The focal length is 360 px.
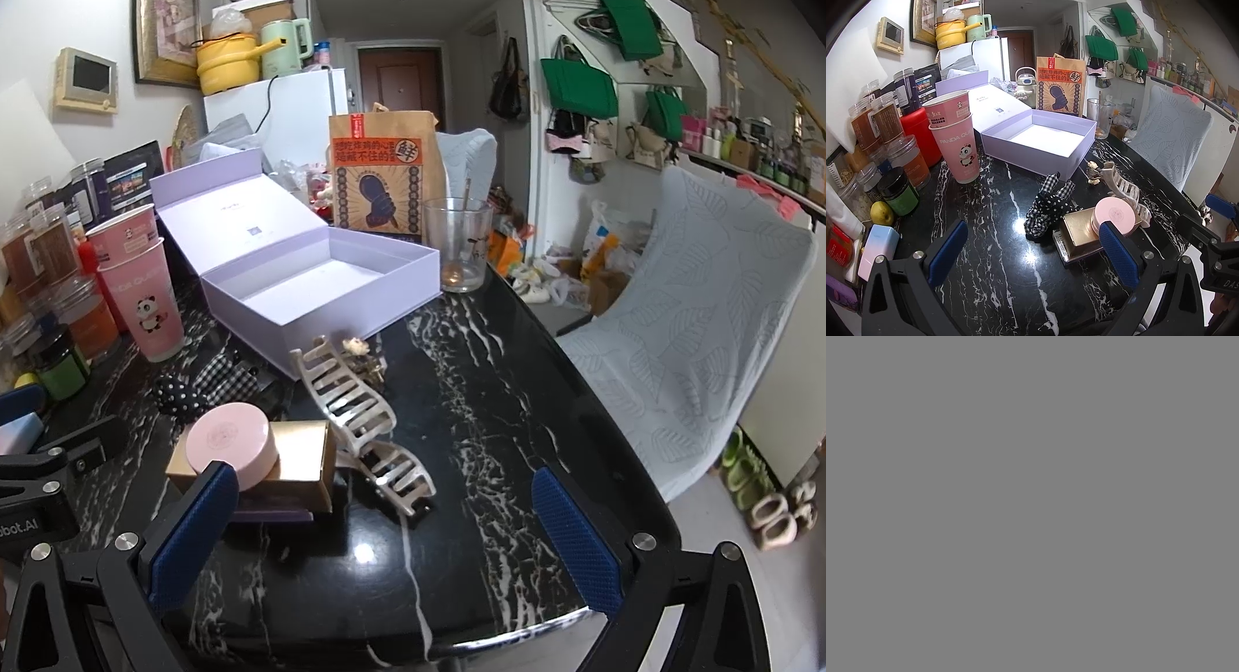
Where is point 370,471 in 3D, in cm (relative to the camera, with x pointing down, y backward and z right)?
(8.2, -20.4, -2.5)

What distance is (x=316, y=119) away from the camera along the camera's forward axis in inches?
40.67

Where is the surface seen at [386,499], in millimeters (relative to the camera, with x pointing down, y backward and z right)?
(104, -212, -16)

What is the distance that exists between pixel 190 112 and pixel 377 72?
11.156ft

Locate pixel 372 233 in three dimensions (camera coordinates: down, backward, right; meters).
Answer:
(-0.154, -0.522, -0.060)

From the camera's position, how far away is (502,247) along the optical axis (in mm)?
2028

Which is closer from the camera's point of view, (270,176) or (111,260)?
(111,260)

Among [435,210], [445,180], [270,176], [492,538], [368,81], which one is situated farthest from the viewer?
[368,81]

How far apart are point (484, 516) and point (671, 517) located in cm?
14.0

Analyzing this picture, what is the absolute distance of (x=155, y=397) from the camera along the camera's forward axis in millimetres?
193

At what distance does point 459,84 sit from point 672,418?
3.593m

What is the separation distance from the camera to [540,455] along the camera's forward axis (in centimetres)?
23.7

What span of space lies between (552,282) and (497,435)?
6.383 feet

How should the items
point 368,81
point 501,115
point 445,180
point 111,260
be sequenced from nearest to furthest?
point 111,260
point 445,180
point 501,115
point 368,81

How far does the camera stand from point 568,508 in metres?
0.083

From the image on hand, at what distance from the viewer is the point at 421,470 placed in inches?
8.03

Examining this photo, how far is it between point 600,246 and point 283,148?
1747 millimetres

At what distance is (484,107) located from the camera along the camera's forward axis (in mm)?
2535

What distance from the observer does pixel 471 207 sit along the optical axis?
449mm

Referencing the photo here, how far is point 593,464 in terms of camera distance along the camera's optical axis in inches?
8.83

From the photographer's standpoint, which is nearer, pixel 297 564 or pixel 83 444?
pixel 83 444

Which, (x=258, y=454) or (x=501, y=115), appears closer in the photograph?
(x=258, y=454)

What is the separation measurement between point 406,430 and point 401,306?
16.9 centimetres
